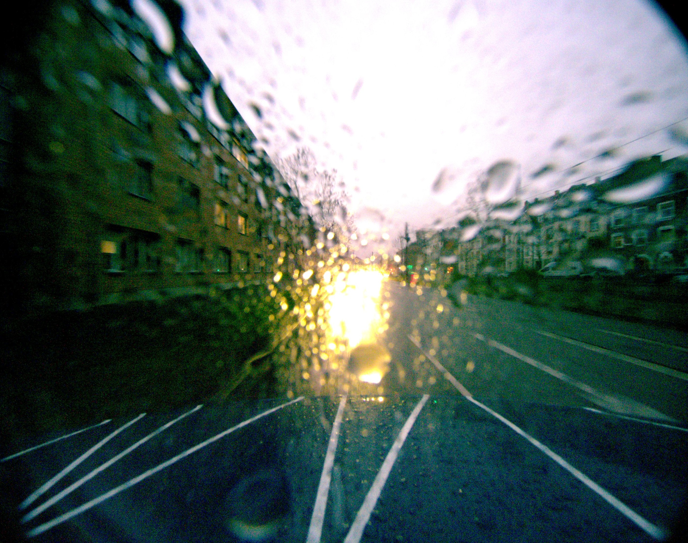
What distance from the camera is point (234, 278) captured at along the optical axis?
20.1m

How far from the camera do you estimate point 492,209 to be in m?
14.9

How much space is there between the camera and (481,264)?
74050 mm

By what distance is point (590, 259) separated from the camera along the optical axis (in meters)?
40.6

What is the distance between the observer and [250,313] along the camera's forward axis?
8.75 meters

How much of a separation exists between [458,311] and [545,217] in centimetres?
5726

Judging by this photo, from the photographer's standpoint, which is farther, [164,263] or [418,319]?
[164,263]

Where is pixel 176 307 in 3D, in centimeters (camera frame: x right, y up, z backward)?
(-709, -140, -1017)

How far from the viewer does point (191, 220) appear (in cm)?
1465

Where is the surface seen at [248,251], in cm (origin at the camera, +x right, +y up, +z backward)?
(-917, 216, -2287)

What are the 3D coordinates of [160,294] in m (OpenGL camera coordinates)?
(-9.36, -1.02, -12.22)

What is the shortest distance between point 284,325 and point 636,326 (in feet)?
30.7

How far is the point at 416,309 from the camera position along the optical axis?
10524 millimetres

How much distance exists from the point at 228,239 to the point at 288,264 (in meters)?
19.3

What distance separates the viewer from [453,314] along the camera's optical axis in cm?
907

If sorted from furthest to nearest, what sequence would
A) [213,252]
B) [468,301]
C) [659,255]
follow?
[659,255]
[213,252]
[468,301]

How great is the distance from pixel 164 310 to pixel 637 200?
55.2 meters

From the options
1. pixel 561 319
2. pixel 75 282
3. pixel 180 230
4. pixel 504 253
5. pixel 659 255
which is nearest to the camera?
pixel 561 319

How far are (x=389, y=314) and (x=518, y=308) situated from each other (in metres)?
5.36

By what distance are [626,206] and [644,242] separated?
19.6 feet

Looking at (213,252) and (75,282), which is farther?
(213,252)

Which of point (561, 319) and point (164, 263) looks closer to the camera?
point (561, 319)

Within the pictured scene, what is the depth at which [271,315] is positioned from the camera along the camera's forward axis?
8395 mm
